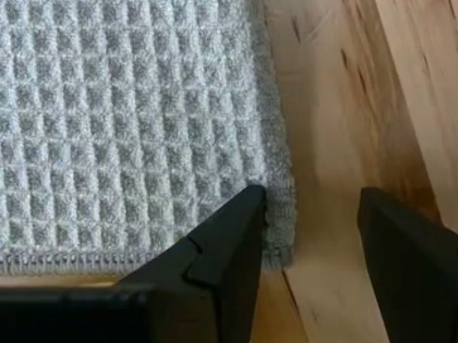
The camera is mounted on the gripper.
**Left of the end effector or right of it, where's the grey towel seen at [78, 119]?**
Left.

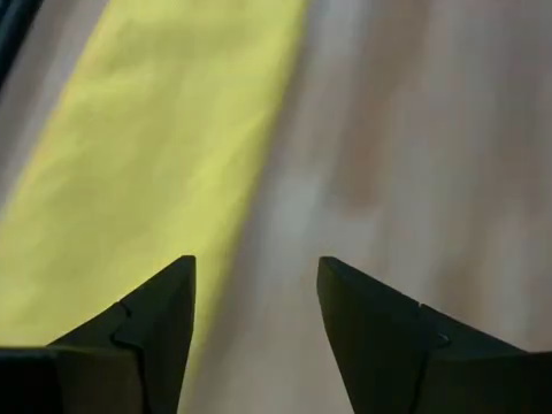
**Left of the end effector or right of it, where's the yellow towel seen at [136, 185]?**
Left.

